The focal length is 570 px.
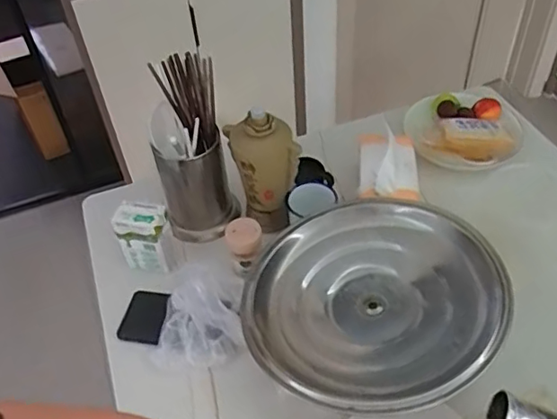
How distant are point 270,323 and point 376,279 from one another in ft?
0.529

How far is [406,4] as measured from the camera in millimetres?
1844

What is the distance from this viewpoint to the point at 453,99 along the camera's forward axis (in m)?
0.971

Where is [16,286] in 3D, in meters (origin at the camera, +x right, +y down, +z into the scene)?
(-0.839, 0.246, 1.850)

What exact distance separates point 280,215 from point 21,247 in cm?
125.1

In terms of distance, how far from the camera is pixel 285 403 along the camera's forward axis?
681mm

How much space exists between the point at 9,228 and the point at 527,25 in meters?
1.841

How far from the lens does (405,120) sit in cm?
99.4

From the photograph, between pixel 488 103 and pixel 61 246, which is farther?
pixel 61 246

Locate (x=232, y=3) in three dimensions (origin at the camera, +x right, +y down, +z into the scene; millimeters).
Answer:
(-113, -505, 1395)

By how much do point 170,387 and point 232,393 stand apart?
0.079 meters

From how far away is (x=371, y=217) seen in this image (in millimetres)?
763

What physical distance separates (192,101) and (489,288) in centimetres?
44.7

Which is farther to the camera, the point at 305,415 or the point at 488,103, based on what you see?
the point at 488,103

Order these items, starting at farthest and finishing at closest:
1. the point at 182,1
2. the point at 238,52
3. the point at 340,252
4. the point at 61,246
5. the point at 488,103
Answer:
1. the point at 61,246
2. the point at 238,52
3. the point at 182,1
4. the point at 488,103
5. the point at 340,252

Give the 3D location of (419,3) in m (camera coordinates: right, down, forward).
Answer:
(0.463, -0.678, 1.863)

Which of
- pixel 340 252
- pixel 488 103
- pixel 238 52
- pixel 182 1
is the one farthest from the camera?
pixel 238 52

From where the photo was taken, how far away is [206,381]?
71.3 centimetres

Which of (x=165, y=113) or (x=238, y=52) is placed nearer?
(x=165, y=113)

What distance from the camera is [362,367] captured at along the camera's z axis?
2.021 feet

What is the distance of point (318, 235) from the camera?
762 millimetres

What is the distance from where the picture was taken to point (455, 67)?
6.773 feet

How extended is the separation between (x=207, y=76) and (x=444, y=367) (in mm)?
473
